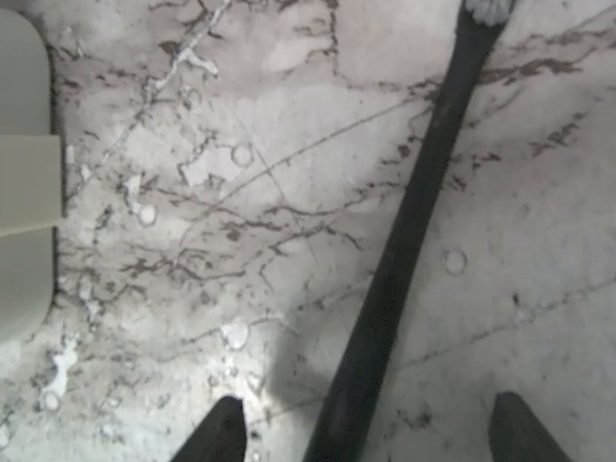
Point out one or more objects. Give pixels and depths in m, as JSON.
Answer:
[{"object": "black toothbrush", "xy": [425, 158], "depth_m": 0.091}]

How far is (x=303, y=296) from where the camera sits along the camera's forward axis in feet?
0.35

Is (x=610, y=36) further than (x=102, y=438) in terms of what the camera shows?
No

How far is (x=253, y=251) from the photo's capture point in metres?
0.11

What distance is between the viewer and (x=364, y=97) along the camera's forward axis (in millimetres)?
96

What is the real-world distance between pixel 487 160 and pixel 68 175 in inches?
4.12

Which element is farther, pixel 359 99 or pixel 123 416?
pixel 123 416

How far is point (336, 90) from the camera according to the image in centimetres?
9.8

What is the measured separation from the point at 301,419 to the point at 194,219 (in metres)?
0.05

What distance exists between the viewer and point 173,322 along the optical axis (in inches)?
4.73

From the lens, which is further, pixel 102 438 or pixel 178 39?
pixel 102 438

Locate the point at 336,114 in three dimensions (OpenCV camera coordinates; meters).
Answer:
(0.007, -0.025, 0.099)

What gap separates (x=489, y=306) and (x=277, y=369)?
2.04 inches

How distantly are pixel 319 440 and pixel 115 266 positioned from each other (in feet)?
0.21

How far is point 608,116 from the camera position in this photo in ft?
0.27

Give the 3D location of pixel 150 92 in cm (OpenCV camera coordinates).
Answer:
(-3.8, -3.2, 11.3)

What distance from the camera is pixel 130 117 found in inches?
4.55

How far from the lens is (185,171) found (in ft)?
0.37
